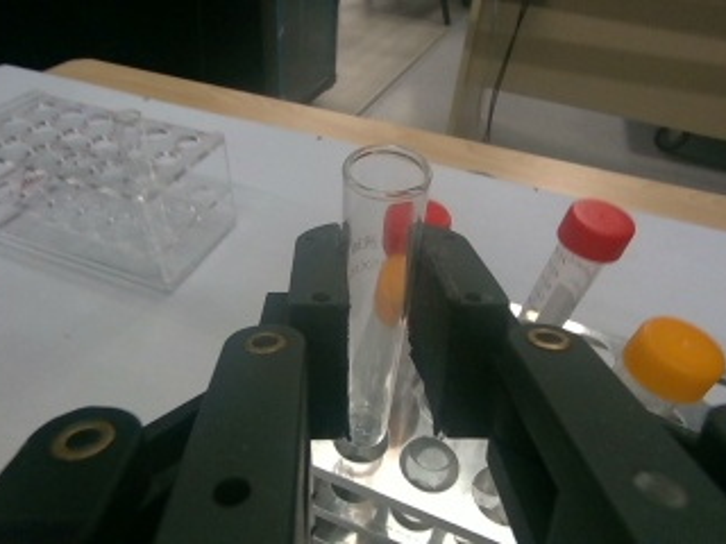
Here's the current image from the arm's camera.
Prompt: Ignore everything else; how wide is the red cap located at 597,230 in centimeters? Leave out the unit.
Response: 1.9

